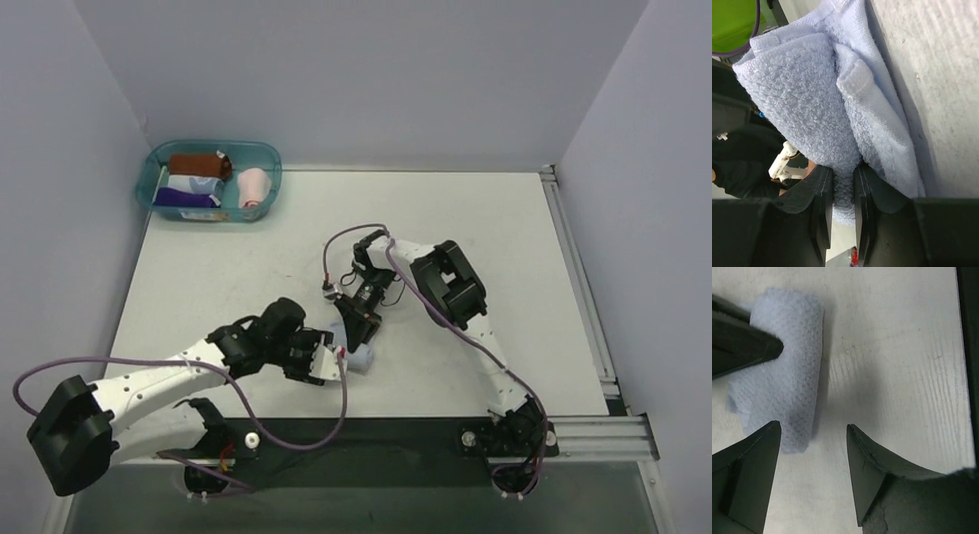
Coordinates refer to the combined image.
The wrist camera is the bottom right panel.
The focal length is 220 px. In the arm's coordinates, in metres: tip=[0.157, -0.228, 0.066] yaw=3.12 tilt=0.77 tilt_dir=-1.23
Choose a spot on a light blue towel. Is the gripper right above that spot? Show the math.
Light blue towel: at (790, 373)
Spot straight below the gripper: (834, 412)
Gap right in the picture: about -0.027 m
Gap up in the picture: about 0.035 m
Picture right, in the arm's axes = (cos(yaw), sin(yaw)) = (cos(3.12), sin(3.12)) = (-1.000, 0.022)
Picture up, in the arm's axes = (-sin(yaw), cos(yaw)) = (-0.022, -1.000)
Move = gap right * picture right + gap up * picture up = -0.027 * (-1.000, 0.022) + 0.035 * (-0.022, -1.000) = (0.026, -0.036) m
Target = tip + move = (0.157, -0.228) + (0.026, -0.036) = (0.183, -0.264) m
Length of the move = sqrt(0.026^2 + (-0.036)^2) = 0.044 m
Lined up (within 0.02 m)? 0.044 >= 0.02, so no
